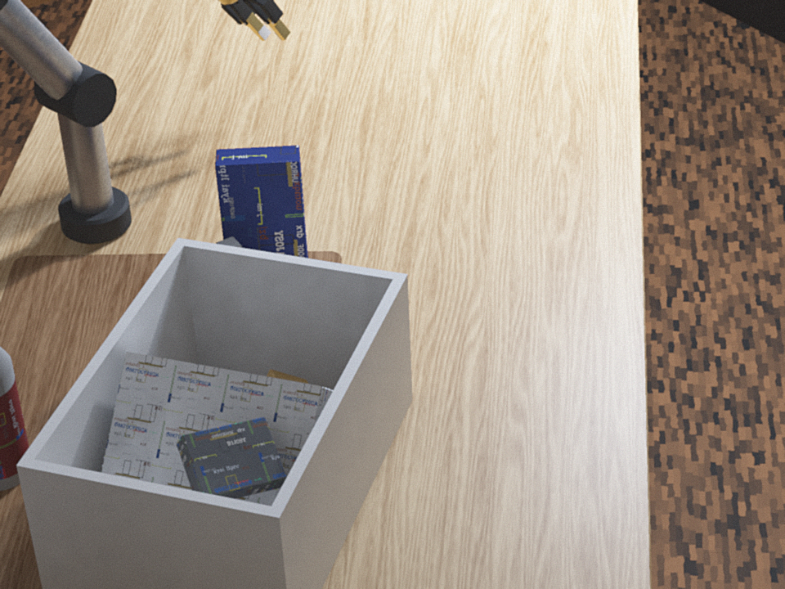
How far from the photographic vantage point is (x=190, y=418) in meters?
1.832

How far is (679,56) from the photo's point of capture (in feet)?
14.412

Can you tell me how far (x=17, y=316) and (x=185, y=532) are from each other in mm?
582

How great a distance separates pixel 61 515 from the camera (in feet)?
5.724

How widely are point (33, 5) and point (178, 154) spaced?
239.8cm

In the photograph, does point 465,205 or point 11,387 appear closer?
point 11,387

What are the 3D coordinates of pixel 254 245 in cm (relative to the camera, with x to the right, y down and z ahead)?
(-16.0, -5.8, 216.9)

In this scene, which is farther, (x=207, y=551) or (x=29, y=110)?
(x=29, y=110)

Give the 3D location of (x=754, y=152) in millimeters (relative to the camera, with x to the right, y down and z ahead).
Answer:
(786, -308, 4047)

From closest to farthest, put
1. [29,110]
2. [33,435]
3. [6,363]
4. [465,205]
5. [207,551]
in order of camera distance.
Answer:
1. [207,551]
2. [6,363]
3. [33,435]
4. [465,205]
5. [29,110]

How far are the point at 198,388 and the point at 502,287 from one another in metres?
0.499

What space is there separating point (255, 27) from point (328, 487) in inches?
34.40

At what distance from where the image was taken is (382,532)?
6.162 ft

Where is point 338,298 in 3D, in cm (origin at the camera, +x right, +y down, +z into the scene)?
(-5.8, 0.4, 197.4)

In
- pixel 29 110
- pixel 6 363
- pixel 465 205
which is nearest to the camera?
pixel 6 363

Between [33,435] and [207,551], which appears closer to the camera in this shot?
[207,551]

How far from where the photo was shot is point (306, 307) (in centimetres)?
199.6

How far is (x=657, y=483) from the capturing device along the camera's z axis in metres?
3.213

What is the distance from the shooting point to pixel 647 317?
11.778ft

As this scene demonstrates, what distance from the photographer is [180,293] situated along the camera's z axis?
2009 millimetres

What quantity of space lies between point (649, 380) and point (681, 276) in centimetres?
33.5

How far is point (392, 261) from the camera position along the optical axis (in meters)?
2.254

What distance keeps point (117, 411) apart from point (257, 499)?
0.173 m
